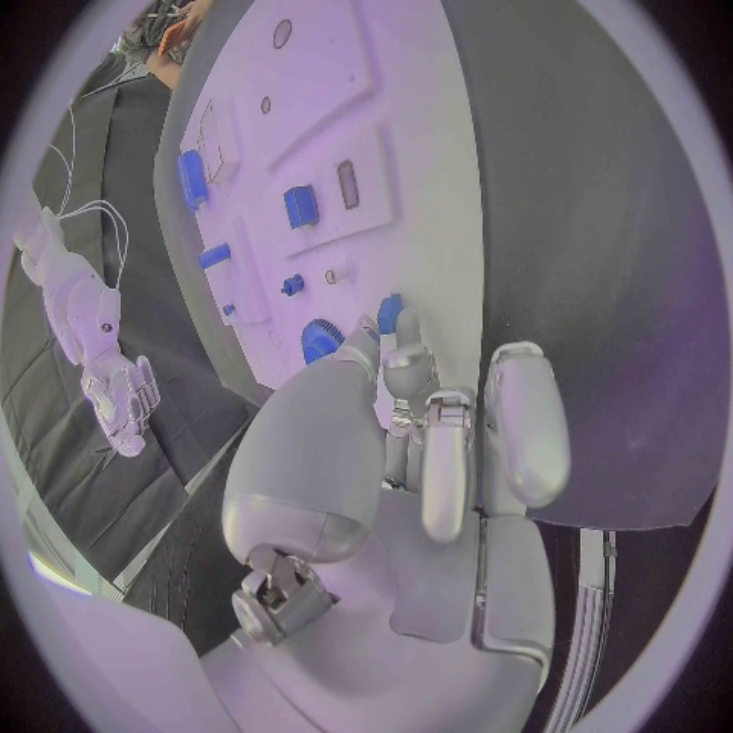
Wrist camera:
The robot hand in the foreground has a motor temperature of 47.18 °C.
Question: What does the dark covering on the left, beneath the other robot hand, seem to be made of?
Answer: It looks like black fabric with creases in it.

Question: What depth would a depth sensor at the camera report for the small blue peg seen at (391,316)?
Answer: 5.2 inches

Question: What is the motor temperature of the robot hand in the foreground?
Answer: Its motor temperature is 47.18 °C.

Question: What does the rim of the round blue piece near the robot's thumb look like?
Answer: Its rim is lined with small ridges, like teeth.

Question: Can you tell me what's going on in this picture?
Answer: A grey robot hand reaches toward blue parts on a pale board, with another robot hand to the left and part of a person in the background.

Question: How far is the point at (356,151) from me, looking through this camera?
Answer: 3.9 inches

